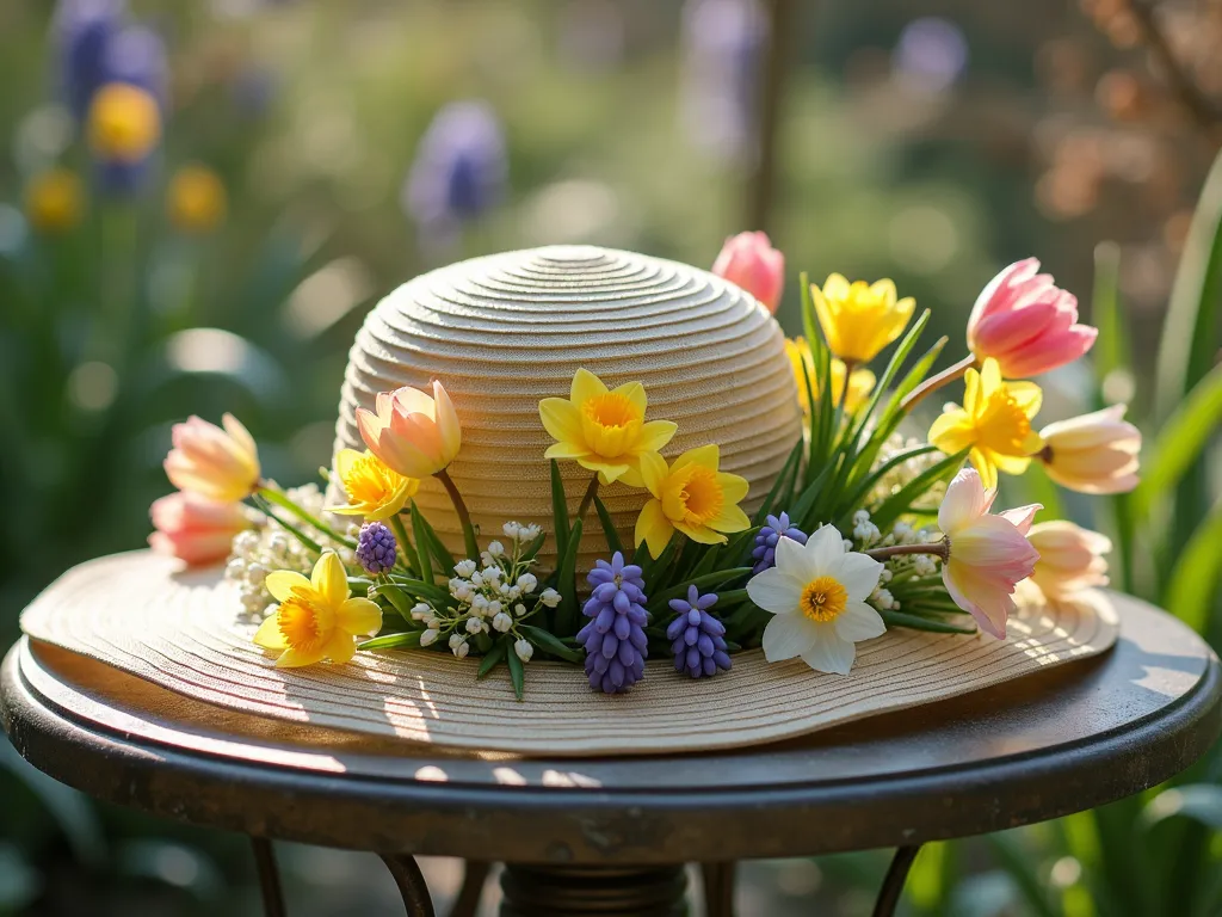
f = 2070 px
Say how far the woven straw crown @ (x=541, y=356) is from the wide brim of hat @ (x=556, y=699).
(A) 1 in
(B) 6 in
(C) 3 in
(B) 6 in
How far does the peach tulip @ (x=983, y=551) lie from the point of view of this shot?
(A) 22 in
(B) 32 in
(B) 32 in
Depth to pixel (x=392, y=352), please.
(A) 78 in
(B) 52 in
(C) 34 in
(C) 34 in
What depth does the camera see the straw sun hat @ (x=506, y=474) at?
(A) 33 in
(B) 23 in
(A) 33 in
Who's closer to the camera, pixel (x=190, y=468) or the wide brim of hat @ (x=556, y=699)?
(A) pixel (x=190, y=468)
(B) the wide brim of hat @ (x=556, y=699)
(B) the wide brim of hat @ (x=556, y=699)
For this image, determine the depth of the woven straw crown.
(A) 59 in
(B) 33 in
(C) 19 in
(B) 33 in
